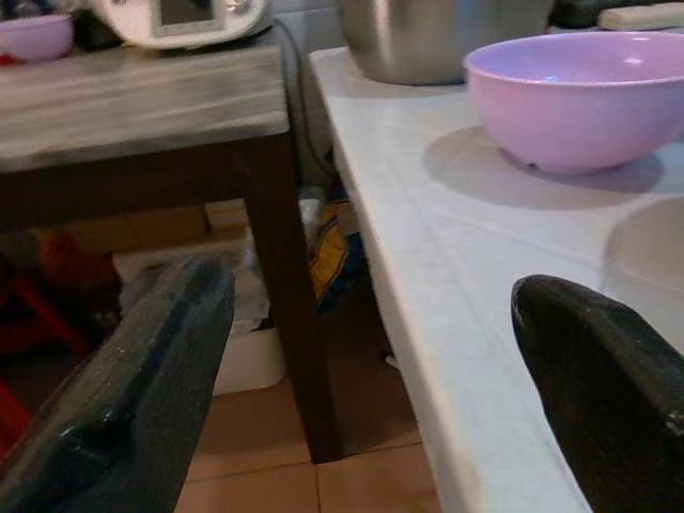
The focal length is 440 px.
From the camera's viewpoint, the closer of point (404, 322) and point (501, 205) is point (404, 322).
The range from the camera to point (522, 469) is 13 cm.
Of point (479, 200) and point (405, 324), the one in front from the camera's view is point (405, 324).
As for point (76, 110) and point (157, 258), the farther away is point (157, 258).
